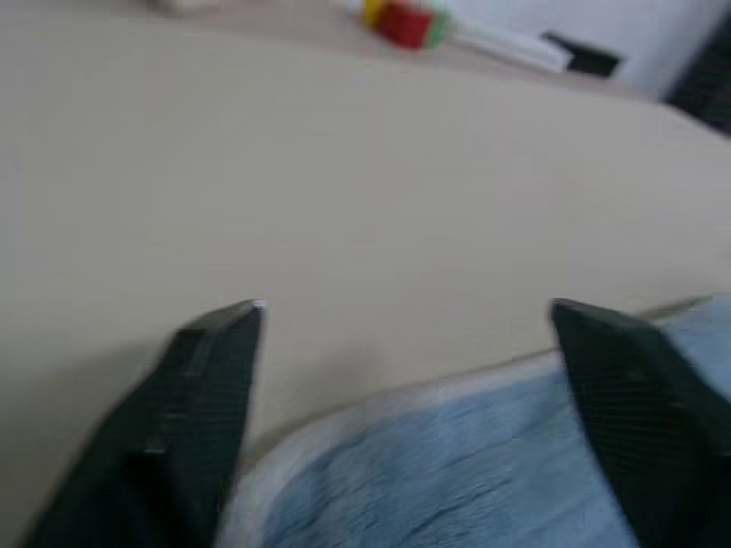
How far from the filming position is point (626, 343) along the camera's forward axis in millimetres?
75

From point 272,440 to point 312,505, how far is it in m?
0.021

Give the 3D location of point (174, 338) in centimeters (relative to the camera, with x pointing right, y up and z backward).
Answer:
(-3.2, -1.1, -7.6)

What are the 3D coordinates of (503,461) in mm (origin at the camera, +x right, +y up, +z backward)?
(38, -51, -122)

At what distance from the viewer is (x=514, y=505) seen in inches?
4.50

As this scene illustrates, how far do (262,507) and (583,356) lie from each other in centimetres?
7.2

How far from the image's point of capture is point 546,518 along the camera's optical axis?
0.375ft

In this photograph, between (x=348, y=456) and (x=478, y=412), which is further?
(x=478, y=412)

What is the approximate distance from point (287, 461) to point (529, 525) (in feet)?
0.210

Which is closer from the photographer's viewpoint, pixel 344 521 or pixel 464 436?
pixel 344 521

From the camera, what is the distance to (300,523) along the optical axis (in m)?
0.094

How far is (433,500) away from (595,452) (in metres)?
0.041

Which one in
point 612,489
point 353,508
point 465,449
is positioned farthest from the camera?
point 465,449

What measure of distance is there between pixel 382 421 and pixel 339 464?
1.8 centimetres

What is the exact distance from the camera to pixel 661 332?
7.6 centimetres

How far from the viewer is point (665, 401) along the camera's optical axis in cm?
6.5

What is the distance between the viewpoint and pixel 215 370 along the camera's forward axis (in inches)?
2.82

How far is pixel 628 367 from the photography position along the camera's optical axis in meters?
0.073

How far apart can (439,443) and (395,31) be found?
49.1 centimetres

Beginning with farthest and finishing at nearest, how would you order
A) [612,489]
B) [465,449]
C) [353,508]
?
[465,449] > [353,508] > [612,489]

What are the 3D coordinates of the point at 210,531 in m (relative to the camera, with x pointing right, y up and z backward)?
(-0.024, -0.039, -0.068)

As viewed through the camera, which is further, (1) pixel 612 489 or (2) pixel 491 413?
(2) pixel 491 413

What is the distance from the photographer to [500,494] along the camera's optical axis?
0.115 metres
